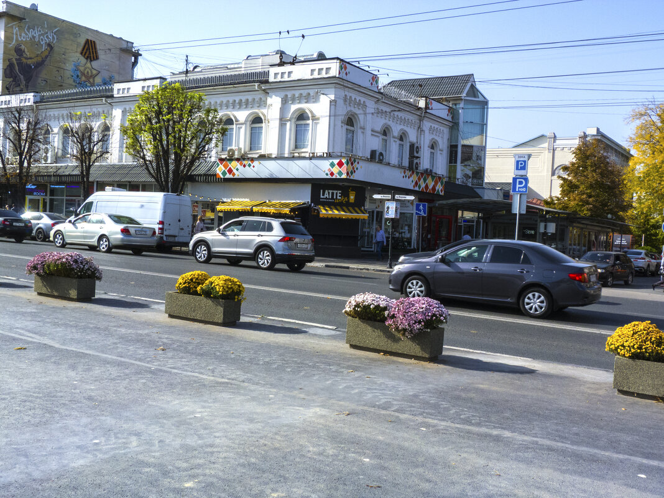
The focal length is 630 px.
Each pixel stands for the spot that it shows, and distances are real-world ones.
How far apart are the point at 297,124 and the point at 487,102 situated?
17424 mm

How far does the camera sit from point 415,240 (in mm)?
38281

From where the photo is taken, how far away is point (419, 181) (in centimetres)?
3744

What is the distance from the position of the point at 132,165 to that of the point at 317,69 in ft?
45.7

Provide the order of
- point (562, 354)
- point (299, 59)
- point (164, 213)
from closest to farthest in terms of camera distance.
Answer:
1. point (562, 354)
2. point (164, 213)
3. point (299, 59)

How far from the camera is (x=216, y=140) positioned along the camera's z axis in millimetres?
33719

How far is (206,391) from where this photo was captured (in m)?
5.76

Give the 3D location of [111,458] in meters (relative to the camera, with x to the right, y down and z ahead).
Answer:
(-1.42, 1.35, 4.02)

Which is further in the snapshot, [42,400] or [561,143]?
[561,143]

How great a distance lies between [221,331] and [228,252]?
12.6 m

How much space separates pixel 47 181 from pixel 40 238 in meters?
12.8

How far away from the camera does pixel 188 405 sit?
530cm

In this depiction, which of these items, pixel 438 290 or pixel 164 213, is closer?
pixel 438 290

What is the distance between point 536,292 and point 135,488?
10978 mm

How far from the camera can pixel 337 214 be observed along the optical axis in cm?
3158

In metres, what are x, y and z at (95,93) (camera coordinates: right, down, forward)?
(-15.64, -10.28, 41.44)

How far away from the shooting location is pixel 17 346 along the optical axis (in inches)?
282

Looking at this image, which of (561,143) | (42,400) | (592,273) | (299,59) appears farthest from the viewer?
(561,143)

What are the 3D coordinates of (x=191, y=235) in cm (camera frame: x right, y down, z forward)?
(-663, -62, 2964)

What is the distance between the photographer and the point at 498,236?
41.5 meters

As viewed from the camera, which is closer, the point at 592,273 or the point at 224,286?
the point at 224,286

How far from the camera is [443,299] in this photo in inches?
589

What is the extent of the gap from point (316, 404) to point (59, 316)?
5523mm
